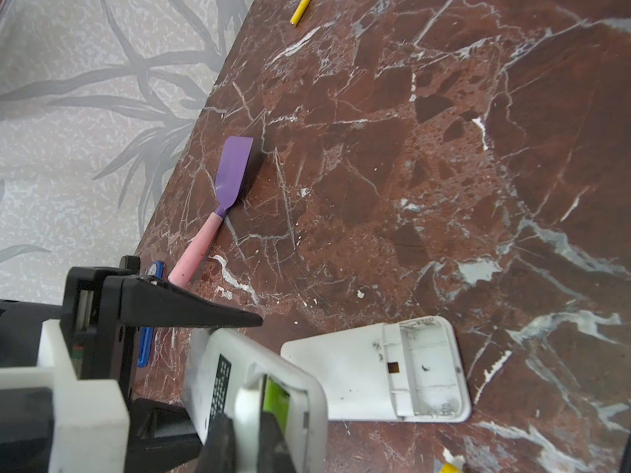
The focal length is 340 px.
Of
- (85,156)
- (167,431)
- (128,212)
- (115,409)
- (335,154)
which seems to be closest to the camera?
(115,409)

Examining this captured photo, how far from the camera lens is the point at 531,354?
20.2 cm

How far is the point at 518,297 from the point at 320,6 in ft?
1.348

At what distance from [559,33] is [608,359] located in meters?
0.186

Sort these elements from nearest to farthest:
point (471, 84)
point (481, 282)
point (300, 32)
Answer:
point (481, 282), point (471, 84), point (300, 32)

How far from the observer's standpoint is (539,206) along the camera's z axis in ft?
0.737

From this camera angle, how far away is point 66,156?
1.814ft

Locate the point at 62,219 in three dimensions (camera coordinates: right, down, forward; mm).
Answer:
(-494, -30, 577)

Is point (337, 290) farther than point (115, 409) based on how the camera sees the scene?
Yes

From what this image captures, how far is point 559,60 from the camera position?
248 mm

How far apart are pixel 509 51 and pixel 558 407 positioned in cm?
21.2

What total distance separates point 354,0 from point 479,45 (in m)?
0.190

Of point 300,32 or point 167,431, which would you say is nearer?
point 167,431

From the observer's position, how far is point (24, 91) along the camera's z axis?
487 mm

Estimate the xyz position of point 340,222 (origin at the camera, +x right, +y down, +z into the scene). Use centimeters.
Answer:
(1.8, -1.1, 31.1)

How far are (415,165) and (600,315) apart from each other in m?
0.137

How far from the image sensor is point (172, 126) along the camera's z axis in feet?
2.186

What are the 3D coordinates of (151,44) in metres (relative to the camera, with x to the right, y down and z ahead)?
(-0.315, -0.345, 0.598)

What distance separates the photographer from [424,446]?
0.700 ft

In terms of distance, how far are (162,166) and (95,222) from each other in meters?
0.176

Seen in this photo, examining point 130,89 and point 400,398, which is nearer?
point 400,398

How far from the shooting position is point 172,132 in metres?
0.668

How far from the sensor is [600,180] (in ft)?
0.699
